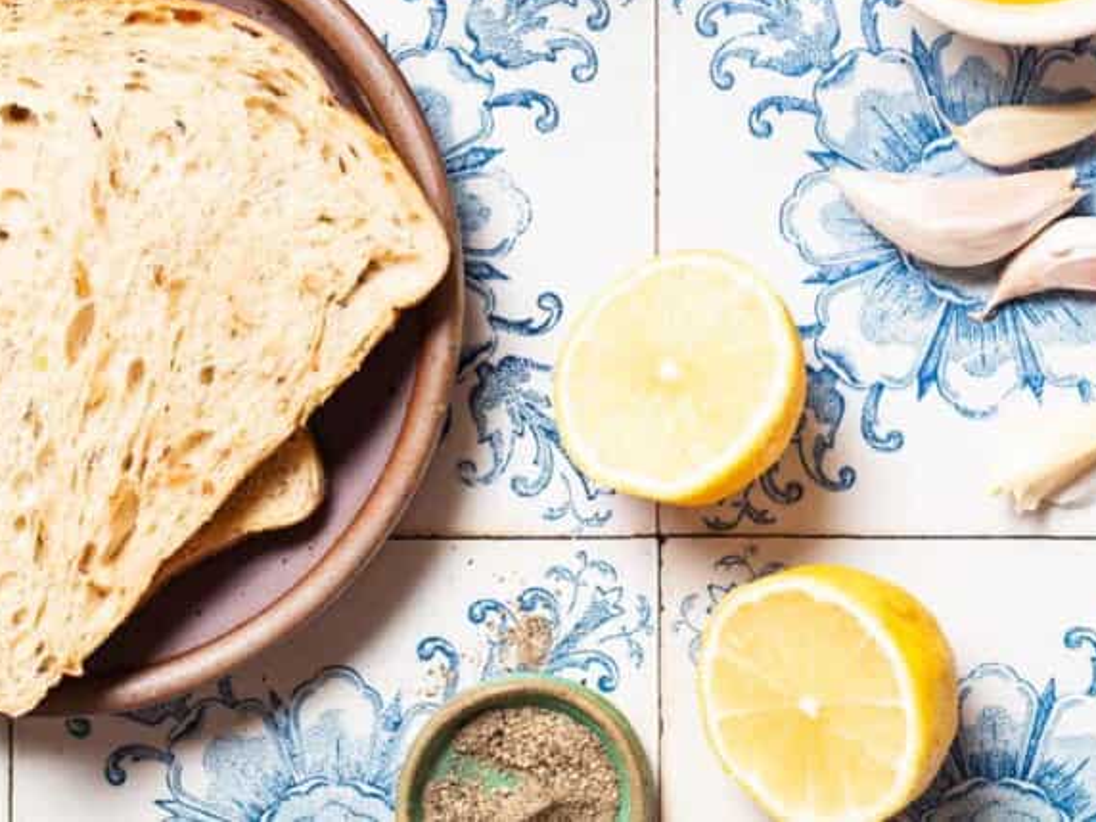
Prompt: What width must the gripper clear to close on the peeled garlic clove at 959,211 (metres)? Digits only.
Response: 0.020

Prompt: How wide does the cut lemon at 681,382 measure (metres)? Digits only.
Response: 0.056

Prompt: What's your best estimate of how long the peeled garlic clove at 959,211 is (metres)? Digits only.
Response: 0.050

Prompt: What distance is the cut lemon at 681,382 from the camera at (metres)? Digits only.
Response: 0.629

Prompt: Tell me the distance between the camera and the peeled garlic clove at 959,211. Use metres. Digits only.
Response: 0.659

